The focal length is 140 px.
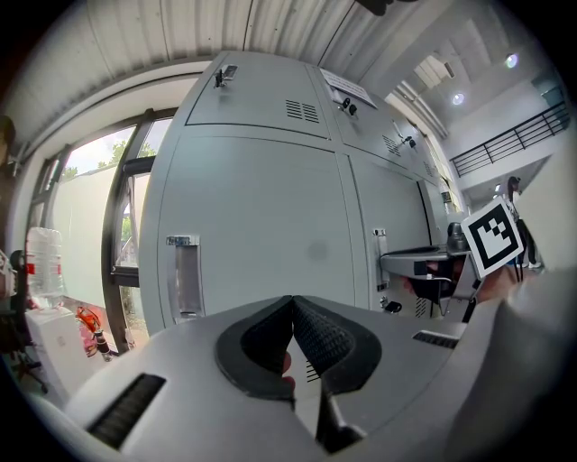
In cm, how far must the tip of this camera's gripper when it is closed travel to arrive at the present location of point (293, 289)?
5.2

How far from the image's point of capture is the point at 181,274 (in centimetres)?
12.4

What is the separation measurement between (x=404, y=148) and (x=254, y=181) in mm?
509

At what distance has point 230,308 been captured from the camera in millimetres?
134

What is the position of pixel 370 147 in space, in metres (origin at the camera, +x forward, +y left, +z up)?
(0.259, -0.186, 0.192)

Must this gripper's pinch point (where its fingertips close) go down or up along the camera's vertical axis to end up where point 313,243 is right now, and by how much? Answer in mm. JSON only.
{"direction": "up", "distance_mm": 37}

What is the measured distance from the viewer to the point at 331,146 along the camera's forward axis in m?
0.219

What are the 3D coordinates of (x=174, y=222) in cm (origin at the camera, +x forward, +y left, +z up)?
(13.0, 13.4, 1.0)

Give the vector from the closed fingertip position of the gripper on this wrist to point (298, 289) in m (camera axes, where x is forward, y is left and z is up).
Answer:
(0.051, -0.004, -0.019)

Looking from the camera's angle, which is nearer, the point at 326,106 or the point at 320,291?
the point at 320,291

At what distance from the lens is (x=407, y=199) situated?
27.0 centimetres

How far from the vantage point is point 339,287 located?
17.7cm

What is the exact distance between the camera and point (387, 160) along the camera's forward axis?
27.3 cm

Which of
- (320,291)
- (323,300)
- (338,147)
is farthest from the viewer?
(338,147)

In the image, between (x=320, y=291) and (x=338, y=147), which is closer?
(x=320, y=291)

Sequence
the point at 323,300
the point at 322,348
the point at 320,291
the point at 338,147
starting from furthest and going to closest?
the point at 338,147 → the point at 320,291 → the point at 323,300 → the point at 322,348

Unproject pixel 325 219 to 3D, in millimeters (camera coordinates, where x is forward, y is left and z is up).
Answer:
(187, -50, 15)

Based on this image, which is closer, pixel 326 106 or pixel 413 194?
pixel 326 106

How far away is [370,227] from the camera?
0.695 feet

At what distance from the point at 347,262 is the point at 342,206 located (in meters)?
0.085

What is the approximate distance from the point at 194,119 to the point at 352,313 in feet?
1.017

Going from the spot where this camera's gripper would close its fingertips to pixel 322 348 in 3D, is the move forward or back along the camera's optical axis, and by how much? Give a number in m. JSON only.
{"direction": "back", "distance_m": 0.043}

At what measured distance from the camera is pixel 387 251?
0.216 metres

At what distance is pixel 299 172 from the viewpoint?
18.9cm

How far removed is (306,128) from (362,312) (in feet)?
0.902

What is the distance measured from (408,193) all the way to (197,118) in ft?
1.564

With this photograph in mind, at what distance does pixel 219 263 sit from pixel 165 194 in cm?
11.1
